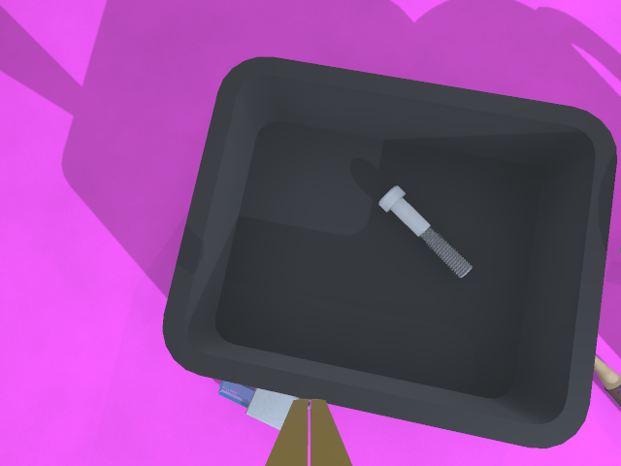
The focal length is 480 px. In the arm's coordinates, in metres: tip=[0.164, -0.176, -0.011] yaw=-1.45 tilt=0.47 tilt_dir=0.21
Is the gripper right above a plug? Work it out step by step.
Plug: at (259, 402)
Spot straight below the gripper: (313, 389)
Gap right in the image ~ -0.026 m
Gap up in the image ~ -0.012 m
Image right, in the arm's axes = (cos(yaw), sin(yaw)) = (cos(-1.45), sin(-1.45)) = (0.121, -0.993)
Image up, in the arm's axes = (-sin(yaw), cos(yaw)) = (0.993, 0.121)
Move = gap right * image right + gap up * image up = -0.026 * (0.121, -0.993) + (-0.012) * (0.993, 0.121) = (-0.015, 0.024) m
New position = tip + move = (0.164, -0.176) + (-0.015, 0.024) = (0.149, -0.152) m
Distance to move = sqrt((-0.015)**2 + 0.024**2) = 0.028 m
Lined up (within 0.02 m)? 0.028 >= 0.02, so no
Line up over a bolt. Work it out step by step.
Bolt: at (423, 229)
Spot straight below the gripper: (313, 389)
Gap right in the image ~ 0.048 m
Gap up in the image ~ 0.065 m
Image right, in the arm's axes = (cos(yaw), sin(yaw)) = (cos(-1.45), sin(-1.45)) = (0.121, -0.993)
Image up, in the arm's axes = (-sin(yaw), cos(yaw)) = (0.993, 0.121)
Move = gap right * image right + gap up * image up = 0.048 * (0.121, -0.993) + 0.065 * (0.993, 0.121) = (0.070, -0.040) m
New position = tip + move = (0.164, -0.176) + (0.070, -0.040) = (0.234, -0.216) m
Distance to move = sqrt(0.070**2 + (-0.040)**2) = 0.081 m
Lined up before moving (within 0.02 m)? 0.081 >= 0.02, so no
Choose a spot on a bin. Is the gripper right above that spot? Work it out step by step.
Bin: at (375, 288)
Spot straight below the gripper: (313, 389)
Gap right in the image ~ 0.027 m
Gap up in the image ~ 0.038 m
Image right, in the arm's axes = (cos(yaw), sin(yaw)) = (cos(-1.45), sin(-1.45)) = (0.121, -0.993)
Image up, in the arm's axes = (-sin(yaw), cos(yaw)) = (0.993, 0.121)
Move = gap right * image right + gap up * image up = 0.027 * (0.121, -0.993) + 0.038 * (0.993, 0.121) = (0.041, -0.022) m
New position = tip + move = (0.164, -0.176) + (0.041, -0.022) = (0.205, -0.198) m
Distance to move = sqrt(0.041**2 + (-0.022)**2) = 0.047 m
Lined up (within 0.02 m)? 0.047 >= 0.02, so no
